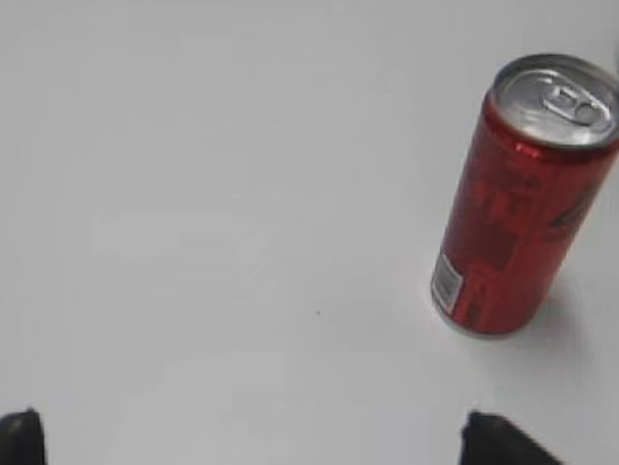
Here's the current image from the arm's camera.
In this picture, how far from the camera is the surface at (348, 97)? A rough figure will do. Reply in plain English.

Relative to the camera, the surface at (348, 97) sits at a depth of 52 centimeters.

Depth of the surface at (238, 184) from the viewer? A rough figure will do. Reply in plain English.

Relative to the camera, the surface at (238, 184) sits at a depth of 47 centimeters.

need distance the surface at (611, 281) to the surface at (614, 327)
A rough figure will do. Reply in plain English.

The surface at (614, 327) lies at a distance from the surface at (611, 281) of about 3 centimeters.

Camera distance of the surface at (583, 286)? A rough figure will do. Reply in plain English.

The surface at (583, 286) has a depth from the camera of 43 centimeters.

